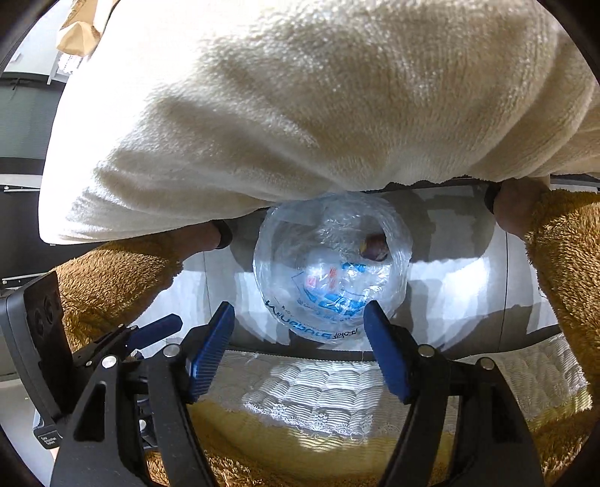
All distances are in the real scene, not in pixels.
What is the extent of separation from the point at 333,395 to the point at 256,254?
264 millimetres

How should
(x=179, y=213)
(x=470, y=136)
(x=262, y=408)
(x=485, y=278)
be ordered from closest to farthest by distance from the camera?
(x=470, y=136), (x=179, y=213), (x=262, y=408), (x=485, y=278)

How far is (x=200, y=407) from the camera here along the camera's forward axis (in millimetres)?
246

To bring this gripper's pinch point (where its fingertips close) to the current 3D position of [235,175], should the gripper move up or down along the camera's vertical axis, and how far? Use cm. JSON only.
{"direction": "up", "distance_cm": 7.0}

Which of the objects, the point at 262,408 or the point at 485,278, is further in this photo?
the point at 485,278

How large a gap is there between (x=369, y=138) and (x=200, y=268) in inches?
27.75

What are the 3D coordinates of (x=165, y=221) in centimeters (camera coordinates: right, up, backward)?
(-12.4, 2.6, -19.2)

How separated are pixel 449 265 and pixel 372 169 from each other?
0.40 meters

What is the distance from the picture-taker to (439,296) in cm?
39.7

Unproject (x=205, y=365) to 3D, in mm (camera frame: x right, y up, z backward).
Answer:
(-36, -46, -77)

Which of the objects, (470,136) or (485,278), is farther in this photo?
(485,278)

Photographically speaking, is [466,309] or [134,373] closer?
[134,373]

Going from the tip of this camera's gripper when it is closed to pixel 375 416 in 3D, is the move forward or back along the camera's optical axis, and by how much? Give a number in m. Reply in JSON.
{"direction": "forward", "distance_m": 0.095}

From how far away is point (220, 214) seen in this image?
0.593 ft

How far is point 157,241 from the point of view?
354 mm

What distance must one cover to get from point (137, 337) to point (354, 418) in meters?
0.27

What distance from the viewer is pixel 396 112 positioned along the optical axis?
0.06 metres

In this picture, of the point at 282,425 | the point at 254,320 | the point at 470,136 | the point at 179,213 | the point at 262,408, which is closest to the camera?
the point at 470,136

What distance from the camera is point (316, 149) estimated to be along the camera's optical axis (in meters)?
0.08

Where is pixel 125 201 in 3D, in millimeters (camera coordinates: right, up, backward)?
(-103, 29, -109)

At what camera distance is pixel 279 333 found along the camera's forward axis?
0.57m

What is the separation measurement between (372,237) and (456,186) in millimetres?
207

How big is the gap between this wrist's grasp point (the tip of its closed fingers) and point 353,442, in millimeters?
206

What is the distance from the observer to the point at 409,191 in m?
0.41

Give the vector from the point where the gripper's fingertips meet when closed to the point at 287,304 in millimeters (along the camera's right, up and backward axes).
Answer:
(-20, -66, -289)

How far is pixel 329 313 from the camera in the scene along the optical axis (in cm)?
45.1

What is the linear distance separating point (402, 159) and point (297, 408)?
32.4 cm
